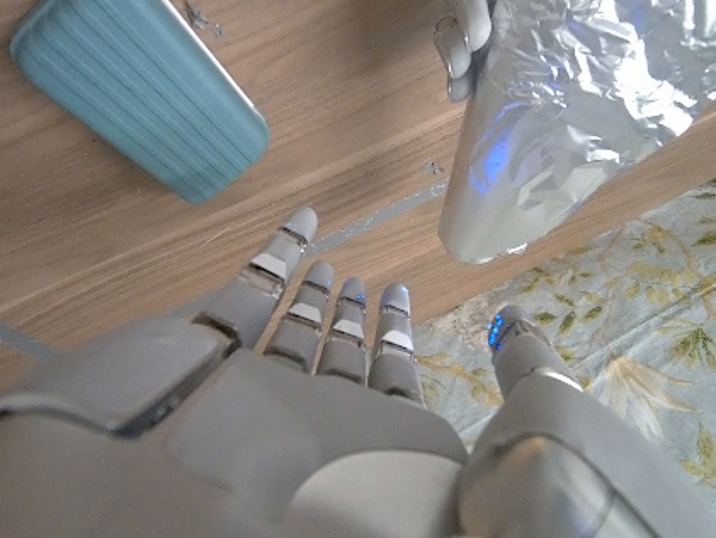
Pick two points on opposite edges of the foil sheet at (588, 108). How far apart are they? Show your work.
Physical size: about 10.9 cm
Opposite edges: (476, 80), (684, 132)
Apparent size = sqrt((684 - 476)^2 + (132 - 80)^2) = 214 px
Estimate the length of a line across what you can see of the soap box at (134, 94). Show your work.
Physical size: about 7.4 cm
Opposite edges: (97, 132), (195, 34)
Apparent size = sqrt((195 - 97)^2 + (132 - 34)^2) = 139 px
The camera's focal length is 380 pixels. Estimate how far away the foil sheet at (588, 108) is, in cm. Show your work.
Distance from the camera = focal length * physical size / apparent size = 380 * 10.9 / 214 = 19.4 cm
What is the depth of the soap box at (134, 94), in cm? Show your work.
Distance from the camera = focal length * physical size / apparent size = 380 * 7.4 / 139 = 20.2 cm
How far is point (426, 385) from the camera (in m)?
0.57
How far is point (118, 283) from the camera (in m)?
0.34
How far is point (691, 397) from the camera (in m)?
0.46
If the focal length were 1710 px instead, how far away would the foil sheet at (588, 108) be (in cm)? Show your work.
Distance from the camera = focal length * physical size / apparent size = 1710 * 10.9 / 214 = 87.1 cm
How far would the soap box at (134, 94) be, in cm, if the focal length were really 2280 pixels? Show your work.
Distance from the camera = focal length * physical size / apparent size = 2280 * 7.4 / 139 = 121.4 cm
